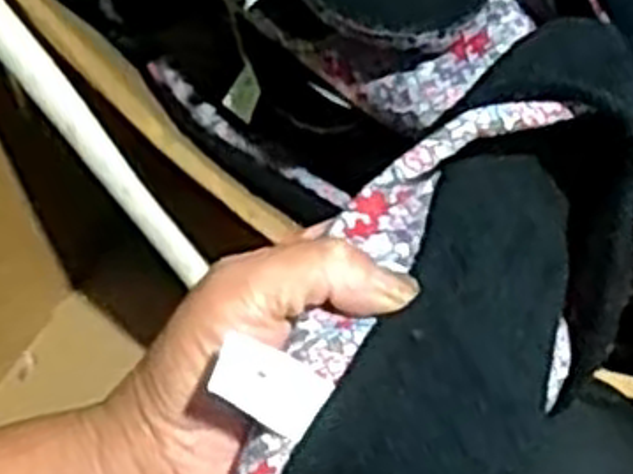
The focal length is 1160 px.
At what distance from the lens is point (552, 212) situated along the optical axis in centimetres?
41.5

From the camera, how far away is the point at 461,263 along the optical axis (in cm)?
38.0

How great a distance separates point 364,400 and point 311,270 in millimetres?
43

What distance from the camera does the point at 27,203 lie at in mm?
894

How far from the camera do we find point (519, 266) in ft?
1.31

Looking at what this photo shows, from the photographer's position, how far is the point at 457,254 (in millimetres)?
382

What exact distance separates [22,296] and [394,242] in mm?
584

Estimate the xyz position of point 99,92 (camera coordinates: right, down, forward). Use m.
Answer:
(-0.127, -0.085, 0.729)

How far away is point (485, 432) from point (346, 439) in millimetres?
54

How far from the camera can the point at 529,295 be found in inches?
15.79

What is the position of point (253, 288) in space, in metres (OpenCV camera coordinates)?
(-0.019, 0.016, 0.356)

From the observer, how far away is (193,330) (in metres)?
0.35

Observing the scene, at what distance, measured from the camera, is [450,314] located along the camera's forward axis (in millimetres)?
371

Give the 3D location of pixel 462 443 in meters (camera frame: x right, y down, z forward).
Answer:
(0.046, 0.066, 0.363)

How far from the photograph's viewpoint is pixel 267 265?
0.36 meters

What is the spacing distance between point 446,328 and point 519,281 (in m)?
0.04
